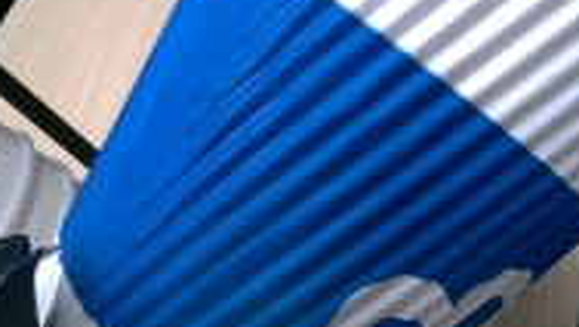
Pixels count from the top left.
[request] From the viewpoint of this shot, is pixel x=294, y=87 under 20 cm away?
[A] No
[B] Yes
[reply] [B]
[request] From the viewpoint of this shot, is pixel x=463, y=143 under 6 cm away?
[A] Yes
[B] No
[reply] [B]
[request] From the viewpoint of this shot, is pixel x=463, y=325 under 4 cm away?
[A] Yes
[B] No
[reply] [B]
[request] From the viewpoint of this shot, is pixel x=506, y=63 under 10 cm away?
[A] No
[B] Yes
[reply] [B]
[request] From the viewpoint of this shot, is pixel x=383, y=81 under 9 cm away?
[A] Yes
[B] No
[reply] [A]
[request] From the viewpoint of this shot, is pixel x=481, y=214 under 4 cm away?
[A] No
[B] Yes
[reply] [A]
